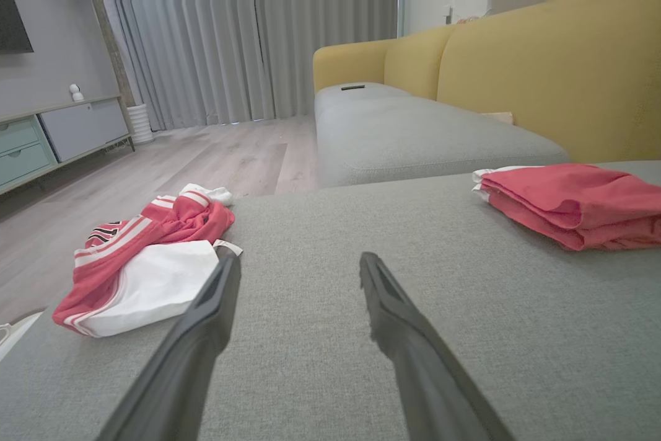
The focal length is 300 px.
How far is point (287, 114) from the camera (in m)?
3.759
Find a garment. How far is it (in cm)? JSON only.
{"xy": [187, 218], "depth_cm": 37.9}
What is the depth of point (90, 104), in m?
2.290
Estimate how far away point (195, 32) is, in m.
3.352
